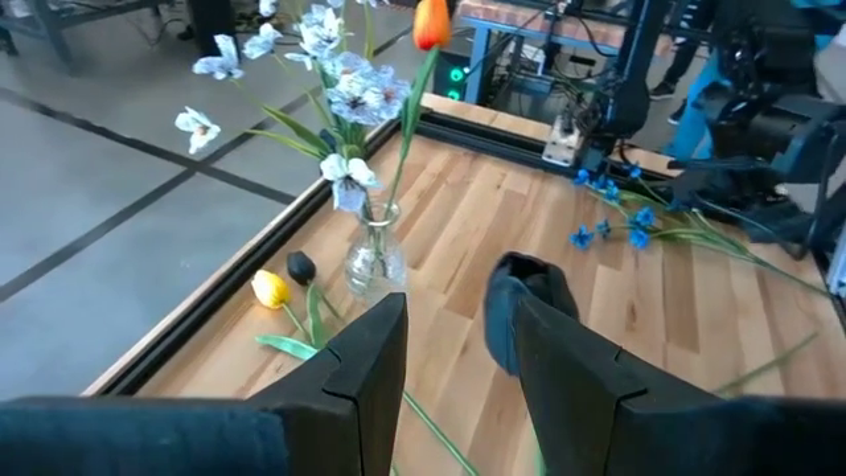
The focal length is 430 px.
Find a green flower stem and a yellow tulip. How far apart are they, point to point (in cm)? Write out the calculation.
Green flower stem: pixel (459, 456), depth ≈ 39.9 cm
Yellow tulip: pixel (269, 284), depth ≈ 49.3 cm
Offset in the image plane ≈ 26.1 cm
Depth offset = 49.3 - 39.9 = 9.4 cm
Distance = √(offset in the image plane² + depth offset²) = √(26.1² + 9.4²) = 27.7 cm
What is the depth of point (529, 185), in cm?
74.2
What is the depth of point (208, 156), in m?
2.266
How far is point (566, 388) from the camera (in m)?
0.075
